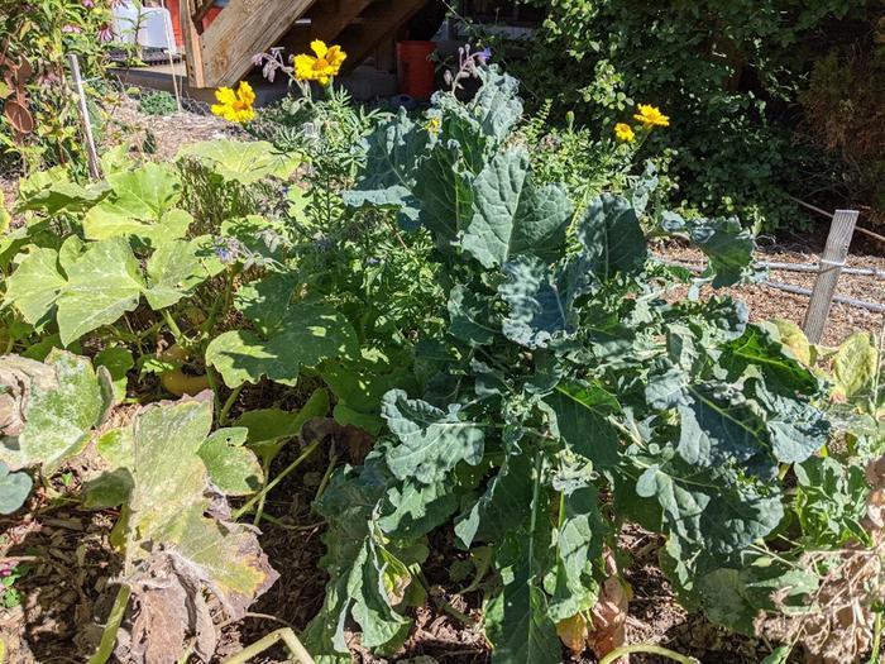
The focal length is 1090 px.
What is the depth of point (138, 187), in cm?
237.1
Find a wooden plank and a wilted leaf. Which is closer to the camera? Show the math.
Wooden plank: pixel (830, 273), depth ≈ 244.7 cm
Wilted leaf: pixel (231, 462), depth ≈ 181.9 cm
Compare the depths: 181.9 < 244.7
Closer: wilted leaf
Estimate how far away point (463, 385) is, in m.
1.781
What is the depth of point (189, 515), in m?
1.662
